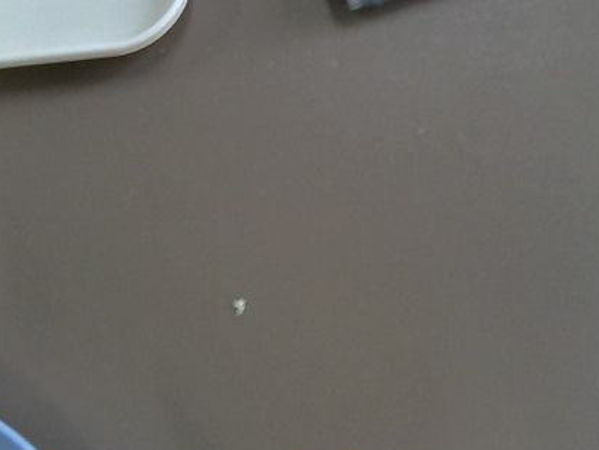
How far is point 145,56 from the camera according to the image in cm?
27.9

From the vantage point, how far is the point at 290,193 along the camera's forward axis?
0.27 metres

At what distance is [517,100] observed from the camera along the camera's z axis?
0.860 ft

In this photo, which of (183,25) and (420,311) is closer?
(420,311)

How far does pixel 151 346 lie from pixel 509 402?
136 millimetres

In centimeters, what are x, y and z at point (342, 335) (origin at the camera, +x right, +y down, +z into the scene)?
(1.6, 4.2, 25.7)

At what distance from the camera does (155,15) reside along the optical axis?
0.28 meters

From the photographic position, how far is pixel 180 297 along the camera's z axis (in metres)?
0.27

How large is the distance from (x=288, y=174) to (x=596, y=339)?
0.13 meters

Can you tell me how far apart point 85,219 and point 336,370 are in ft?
0.39

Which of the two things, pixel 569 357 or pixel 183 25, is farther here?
pixel 183 25

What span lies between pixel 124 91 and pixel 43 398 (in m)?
0.13

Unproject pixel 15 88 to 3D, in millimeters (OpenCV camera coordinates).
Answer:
(-121, -58, 284)

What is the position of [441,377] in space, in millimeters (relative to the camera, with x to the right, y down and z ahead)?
(52, 56, 251)

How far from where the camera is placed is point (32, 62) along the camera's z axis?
0.899 ft

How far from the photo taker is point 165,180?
0.892 ft

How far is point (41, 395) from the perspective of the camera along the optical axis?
0.870ft

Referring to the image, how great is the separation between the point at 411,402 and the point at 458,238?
6.3 cm

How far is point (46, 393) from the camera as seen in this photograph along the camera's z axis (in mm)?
265

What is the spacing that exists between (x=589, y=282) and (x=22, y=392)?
0.728 ft
